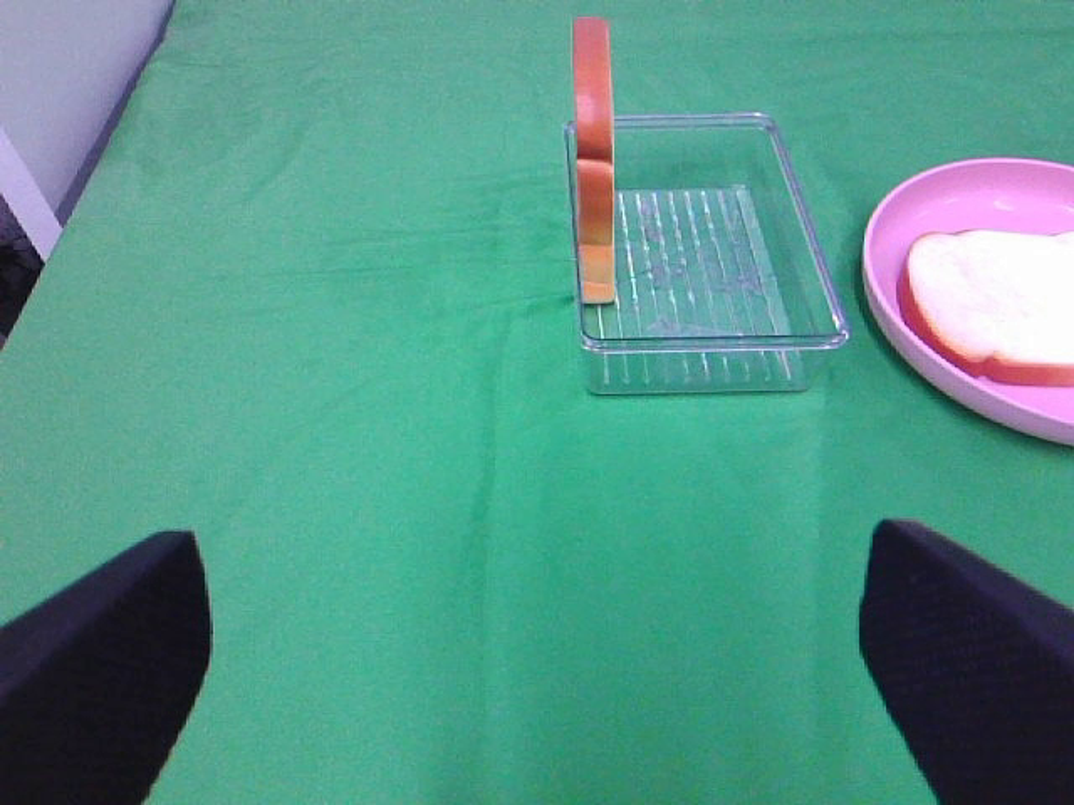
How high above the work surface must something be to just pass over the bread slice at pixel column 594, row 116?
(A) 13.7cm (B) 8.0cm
(A) 13.7cm
